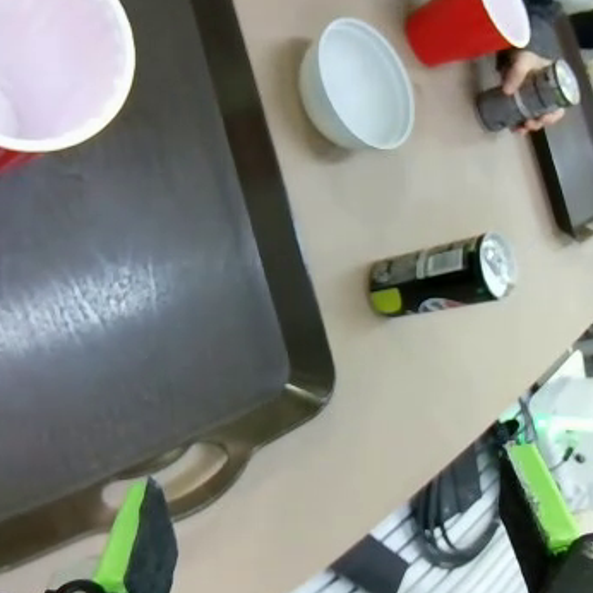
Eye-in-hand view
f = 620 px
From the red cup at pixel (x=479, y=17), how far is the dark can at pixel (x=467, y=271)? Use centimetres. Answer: 27.5
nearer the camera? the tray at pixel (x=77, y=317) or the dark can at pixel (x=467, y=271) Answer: tray
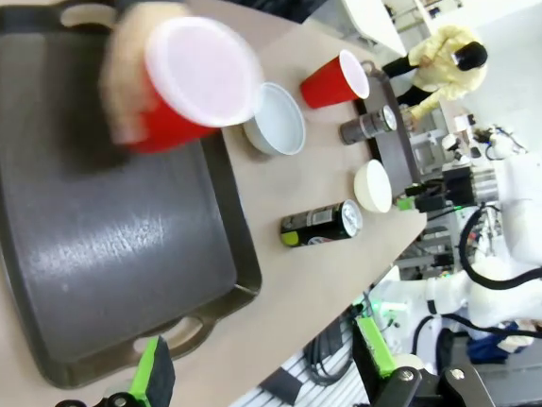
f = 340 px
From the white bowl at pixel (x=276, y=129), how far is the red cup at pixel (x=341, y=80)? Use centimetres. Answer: 15.1
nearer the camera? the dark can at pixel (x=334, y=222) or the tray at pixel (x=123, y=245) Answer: tray
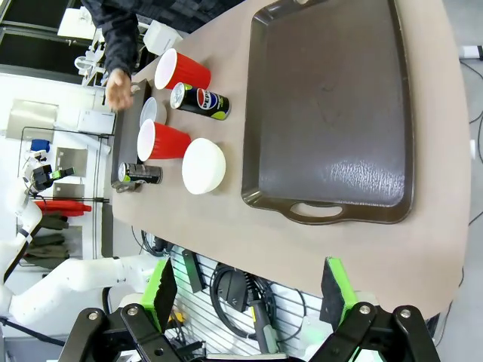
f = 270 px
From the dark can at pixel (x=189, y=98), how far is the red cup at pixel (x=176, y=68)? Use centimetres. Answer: 11.3
